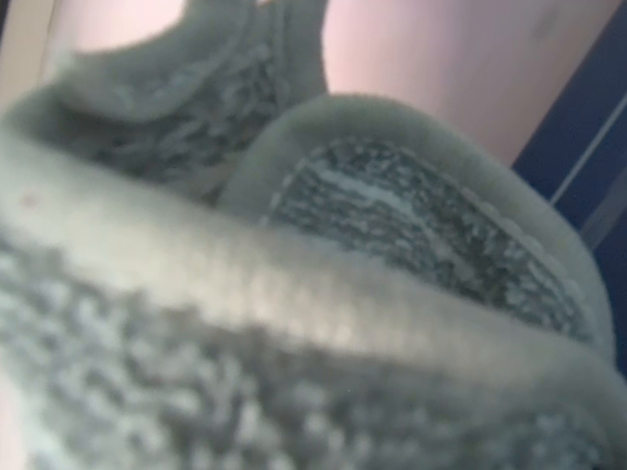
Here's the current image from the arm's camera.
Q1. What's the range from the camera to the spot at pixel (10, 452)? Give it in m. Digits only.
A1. 0.17

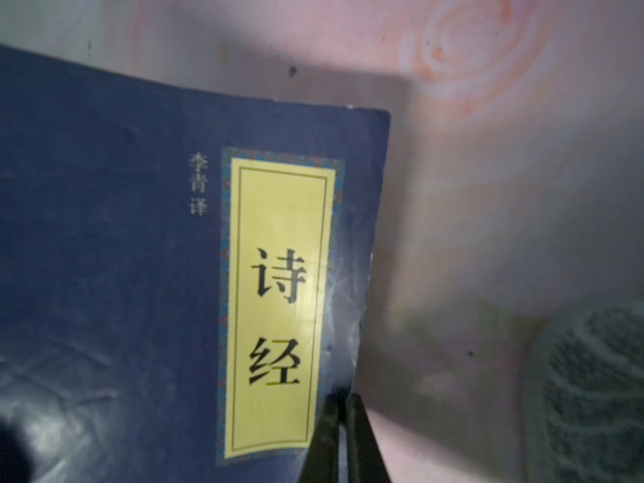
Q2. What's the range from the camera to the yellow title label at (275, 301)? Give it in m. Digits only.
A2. 0.08

